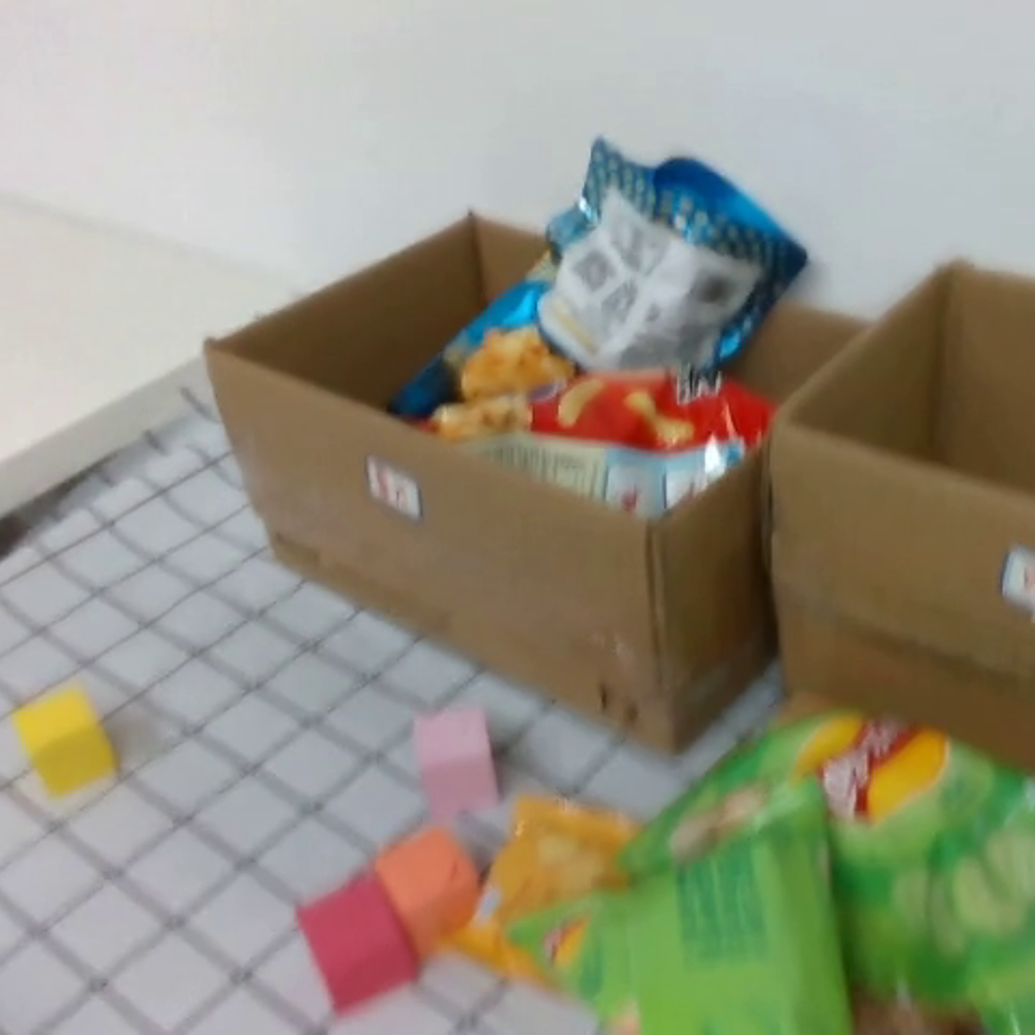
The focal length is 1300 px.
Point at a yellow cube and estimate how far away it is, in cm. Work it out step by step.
Location: (63, 740)
Edge pixels: (42, 695), (87, 785)
Apparent size = sqrt((87 - 42)^2 + (785 - 695)^2) = 101 px
Actual size ≈ 5.0 cm
Distance = focal length * actual size / apparent size = 1300 * 5.0 / 101 = 64.4 cm
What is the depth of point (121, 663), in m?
0.722
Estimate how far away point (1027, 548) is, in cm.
48.4
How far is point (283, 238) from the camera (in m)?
0.995
